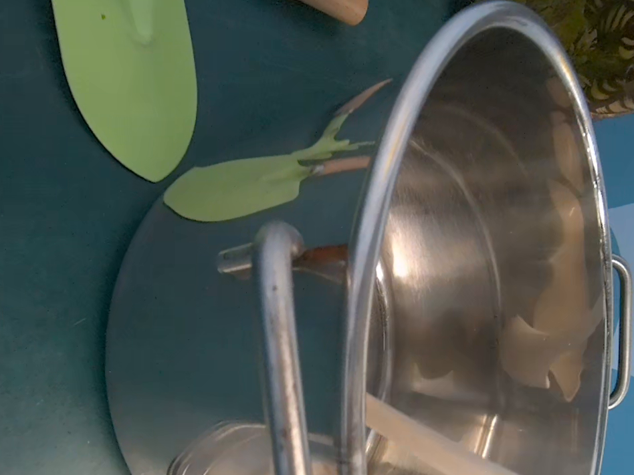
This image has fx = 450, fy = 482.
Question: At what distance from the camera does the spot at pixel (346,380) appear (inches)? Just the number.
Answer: 3.6

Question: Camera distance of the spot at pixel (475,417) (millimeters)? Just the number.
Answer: 290

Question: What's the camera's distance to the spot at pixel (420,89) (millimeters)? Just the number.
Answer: 123

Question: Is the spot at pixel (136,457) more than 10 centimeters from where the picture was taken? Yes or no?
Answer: yes

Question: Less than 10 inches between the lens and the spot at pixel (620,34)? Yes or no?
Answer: no

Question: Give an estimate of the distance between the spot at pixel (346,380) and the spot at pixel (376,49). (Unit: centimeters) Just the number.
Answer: 35.7

